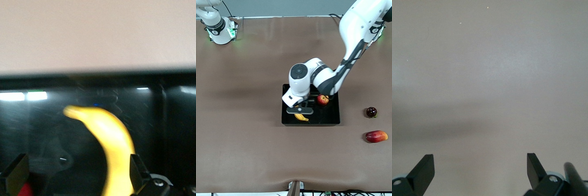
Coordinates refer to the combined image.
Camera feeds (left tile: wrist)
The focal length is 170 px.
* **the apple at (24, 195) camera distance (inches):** 8.8
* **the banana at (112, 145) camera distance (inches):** 8.6
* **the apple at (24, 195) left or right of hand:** left
